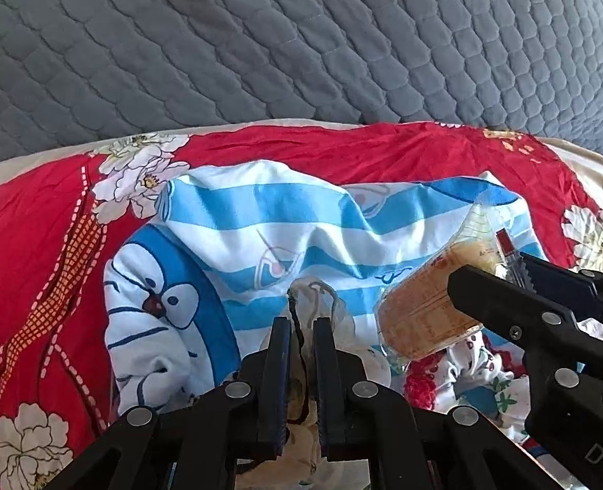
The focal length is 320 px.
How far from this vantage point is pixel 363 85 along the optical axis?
396 mm

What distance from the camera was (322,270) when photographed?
185 mm

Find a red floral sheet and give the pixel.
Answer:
(14, 262)

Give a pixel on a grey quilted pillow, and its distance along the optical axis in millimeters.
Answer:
(258,8), 290 millimeters

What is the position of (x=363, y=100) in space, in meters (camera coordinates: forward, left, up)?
(0.412, -0.087, 0.204)

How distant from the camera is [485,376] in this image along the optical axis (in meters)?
0.157

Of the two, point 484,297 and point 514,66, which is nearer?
point 484,297

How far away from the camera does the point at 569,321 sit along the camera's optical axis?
0.083 metres

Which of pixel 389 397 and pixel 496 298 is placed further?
pixel 496 298

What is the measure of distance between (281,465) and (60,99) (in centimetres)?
42.3

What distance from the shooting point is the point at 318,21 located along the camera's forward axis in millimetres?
318

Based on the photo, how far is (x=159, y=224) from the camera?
15.4cm

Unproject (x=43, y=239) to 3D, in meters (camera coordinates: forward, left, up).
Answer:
(0.198, 0.211, 0.005)

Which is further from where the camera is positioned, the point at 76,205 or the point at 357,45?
the point at 357,45

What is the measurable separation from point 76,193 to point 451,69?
525mm

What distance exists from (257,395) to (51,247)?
22.6cm

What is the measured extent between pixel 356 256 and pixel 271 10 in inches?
12.11

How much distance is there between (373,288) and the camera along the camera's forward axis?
0.654 ft

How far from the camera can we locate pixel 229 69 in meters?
0.333

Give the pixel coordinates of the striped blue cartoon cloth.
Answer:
(227,241)

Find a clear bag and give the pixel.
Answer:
(310, 413)
